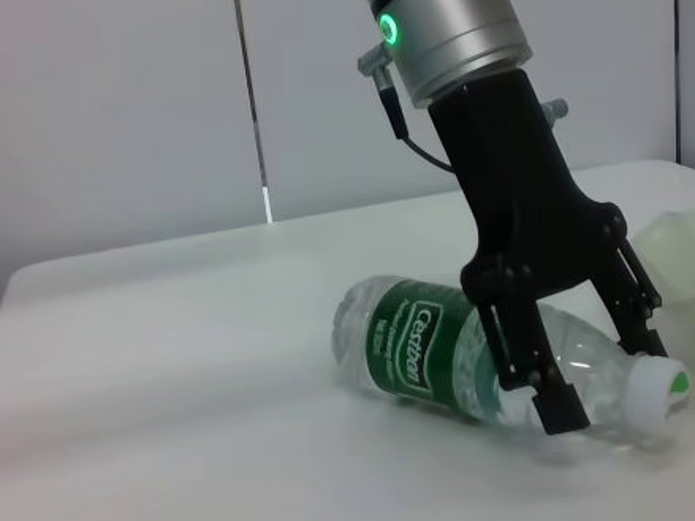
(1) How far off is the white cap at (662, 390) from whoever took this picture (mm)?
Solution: ~395 millimeters
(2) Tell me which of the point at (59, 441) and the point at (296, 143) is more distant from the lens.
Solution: the point at (296, 143)
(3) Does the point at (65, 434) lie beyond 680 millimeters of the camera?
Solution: no
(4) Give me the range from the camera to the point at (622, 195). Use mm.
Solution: ~813 millimeters
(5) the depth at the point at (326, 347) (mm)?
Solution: ~580 millimeters
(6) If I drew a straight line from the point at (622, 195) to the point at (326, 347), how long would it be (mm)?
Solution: ~358 millimeters
